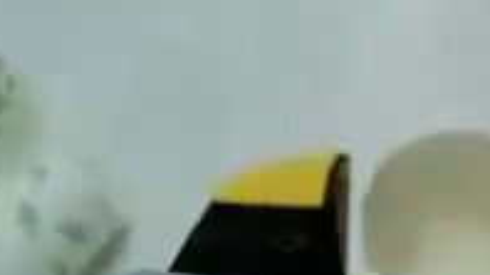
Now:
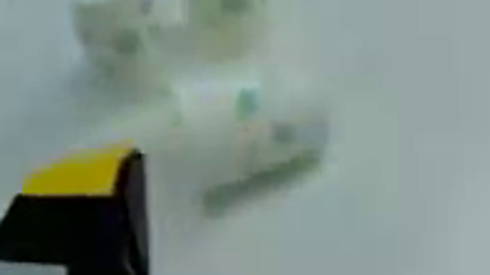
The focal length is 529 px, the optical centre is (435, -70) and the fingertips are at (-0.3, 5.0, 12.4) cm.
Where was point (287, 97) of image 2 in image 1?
[64, 193]
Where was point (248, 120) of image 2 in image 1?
[36, 234]
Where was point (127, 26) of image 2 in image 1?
out of view
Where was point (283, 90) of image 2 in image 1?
[58, 187]
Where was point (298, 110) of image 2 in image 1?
[78, 203]
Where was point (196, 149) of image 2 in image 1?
out of view
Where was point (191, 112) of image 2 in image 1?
out of view
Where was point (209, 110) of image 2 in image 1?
out of view
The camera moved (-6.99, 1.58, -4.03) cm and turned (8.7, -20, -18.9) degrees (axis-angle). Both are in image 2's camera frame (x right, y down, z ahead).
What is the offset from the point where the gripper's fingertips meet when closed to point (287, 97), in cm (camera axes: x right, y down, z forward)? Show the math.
Match in image 1: (64, 193)
Lens distortion: too large to triangulate
Depth ≈ 26.8 cm
Right of the camera ≈ -8.0 cm
Down from the camera ≈ 9.0 cm
Offset = (right, down, depth) − fingertips = (-8.0, 9.0, 26.8) − (-0.3, 5.0, 12.4) = (-7.7, 4.0, 14.4) cm
If I closed now, would that point be between the fingertips? no
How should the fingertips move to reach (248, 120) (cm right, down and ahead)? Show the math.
Match in image 1: (36, 234)
Lens distortion: too large to triangulate
Depth ≈ 25.0 cm
Right of the camera ≈ -9.7 cm
Down from the camera ≈ 9.8 cm
Offset = (right, down, depth) − fingertips = (-9.7, 9.8, 25.0) − (-0.3, 5.0, 12.4) = (-9.4, 4.8, 12.6) cm
If I closed now, would that point be between the fingertips? no
